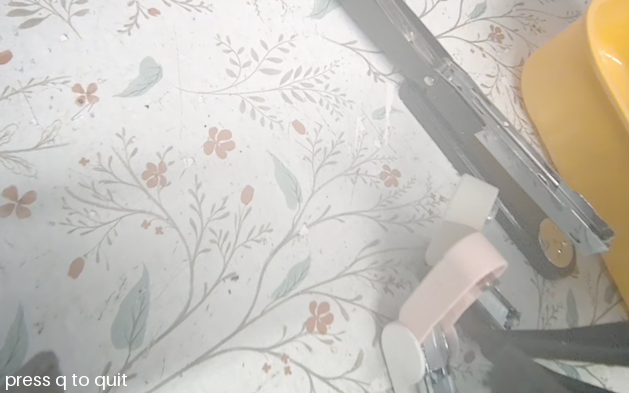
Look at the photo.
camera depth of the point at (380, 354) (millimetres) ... 239
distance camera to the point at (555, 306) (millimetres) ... 300
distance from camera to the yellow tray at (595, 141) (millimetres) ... 289
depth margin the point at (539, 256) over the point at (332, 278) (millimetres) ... 57
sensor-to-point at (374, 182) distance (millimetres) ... 260
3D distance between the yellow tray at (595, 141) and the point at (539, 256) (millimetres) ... 77
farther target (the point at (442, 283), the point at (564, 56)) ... point at (564, 56)
